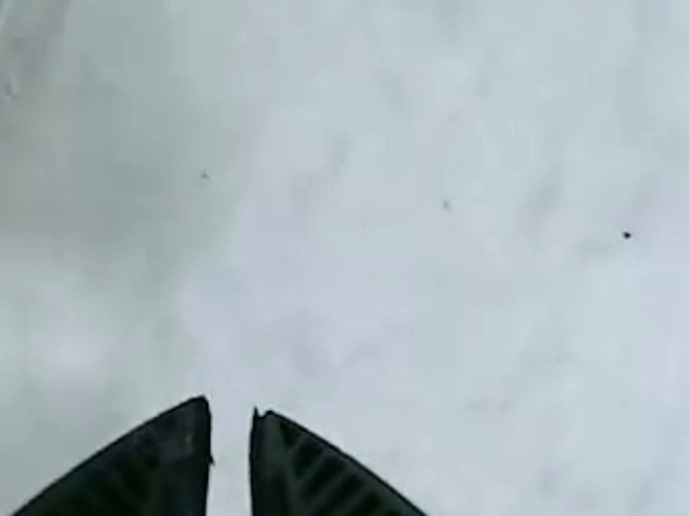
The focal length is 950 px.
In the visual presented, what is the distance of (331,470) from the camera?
0.121 m

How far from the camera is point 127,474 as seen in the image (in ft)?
0.382

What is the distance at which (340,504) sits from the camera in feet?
0.372

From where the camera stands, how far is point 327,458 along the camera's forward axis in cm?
12.3
